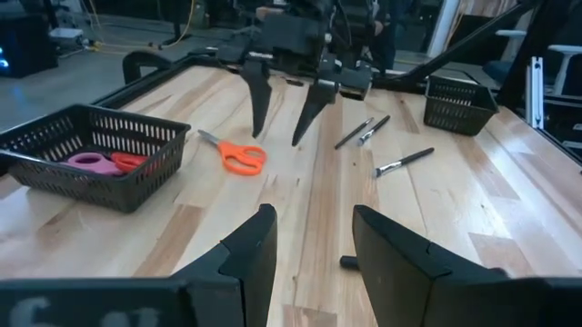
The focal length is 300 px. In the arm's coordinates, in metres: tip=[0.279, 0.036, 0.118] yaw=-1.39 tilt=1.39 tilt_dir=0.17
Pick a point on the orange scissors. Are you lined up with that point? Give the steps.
Orange scissors: at (249, 155)
Going straight down, the gripper lands: below the picture
Offset right in the picture ≈ -0.060 m
Offset up in the picture ≈ 0.253 m
Picture right, in the arm's axes = (cos(yaw), sin(yaw)) = (cos(-1.39), sin(-1.39)) = (0.180, -0.984)
Picture up, in the arm's axes = (-sin(yaw), cos(yaw)) = (0.984, 0.180)
Move = offset right × picture right + offset up × picture up = -0.060 × (0.180, -0.984) + 0.253 × (0.984, 0.180) = (0.238, 0.105) m
New position = tip + move = (0.279, 0.036) + (0.238, 0.105) = (0.517, 0.141) m
Length of the move = √(0.238² + 0.105²) = 0.260 m
Lined up (within 0.02 m)? 0.260 ≥ 0.02, so no
